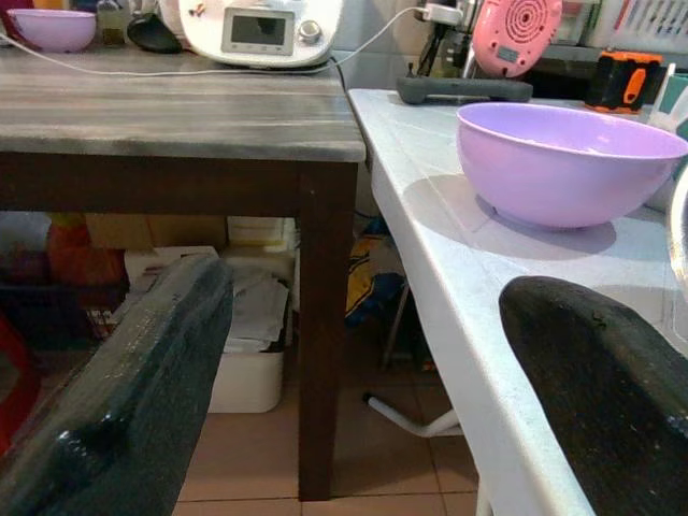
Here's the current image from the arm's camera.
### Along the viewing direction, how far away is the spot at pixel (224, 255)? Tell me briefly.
Its depth is about 99.9 centimeters.

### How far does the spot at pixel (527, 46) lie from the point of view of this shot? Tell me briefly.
I'd say 67.3 centimeters.

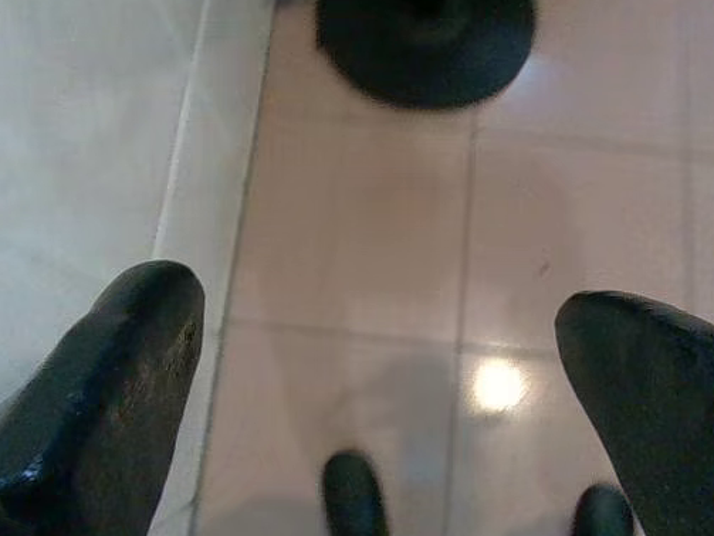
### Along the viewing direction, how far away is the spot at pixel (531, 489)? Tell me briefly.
Its depth is about 64.5 centimeters.

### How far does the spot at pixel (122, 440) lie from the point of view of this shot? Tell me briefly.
I'd say 6.7 centimeters.

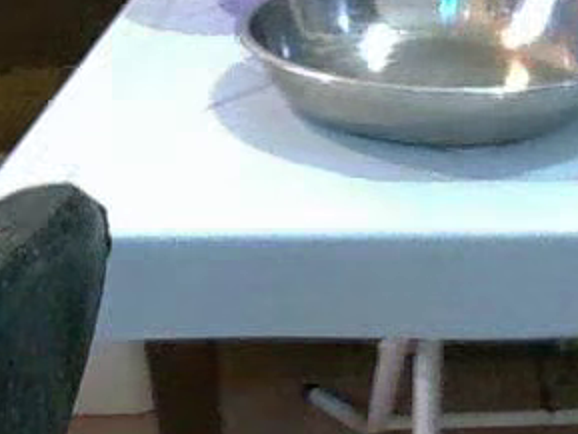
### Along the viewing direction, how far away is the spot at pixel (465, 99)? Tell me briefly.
Its depth is about 25.5 centimeters.

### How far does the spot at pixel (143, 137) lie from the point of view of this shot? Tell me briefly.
I'd say 30.8 centimeters.

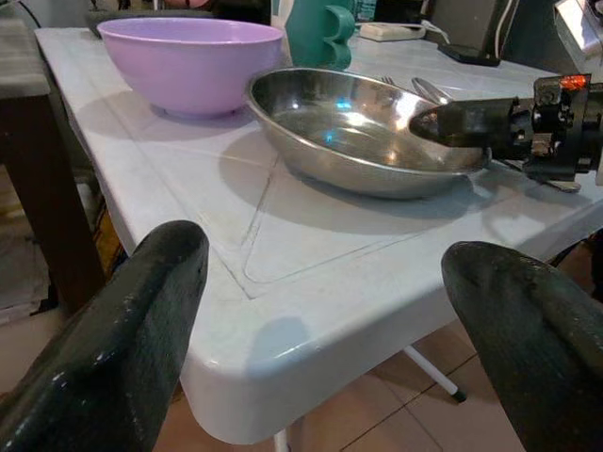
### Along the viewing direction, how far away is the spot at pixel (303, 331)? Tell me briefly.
Its depth is about 13.7 centimeters.

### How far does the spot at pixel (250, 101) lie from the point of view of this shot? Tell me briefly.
I'd say 21.9 centimeters.

